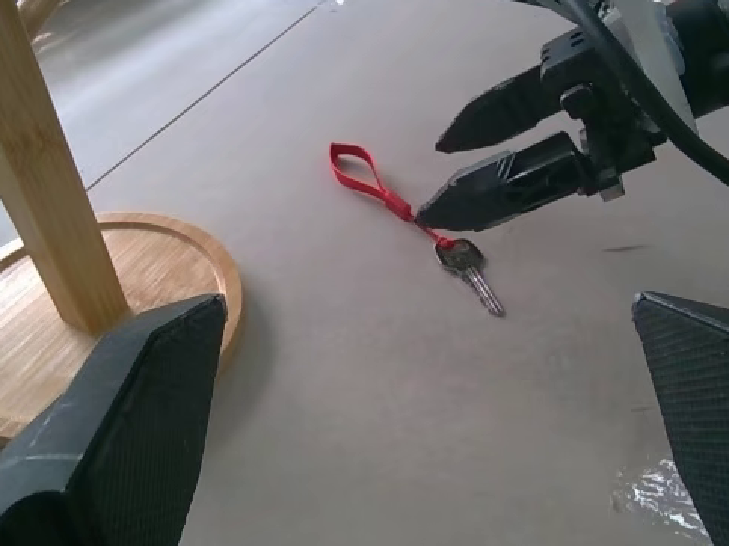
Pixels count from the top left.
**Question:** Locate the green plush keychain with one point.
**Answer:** This photo doesn't show any green plush keychain.

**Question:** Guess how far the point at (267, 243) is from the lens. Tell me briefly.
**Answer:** Estimated at 31.2 centimetres.

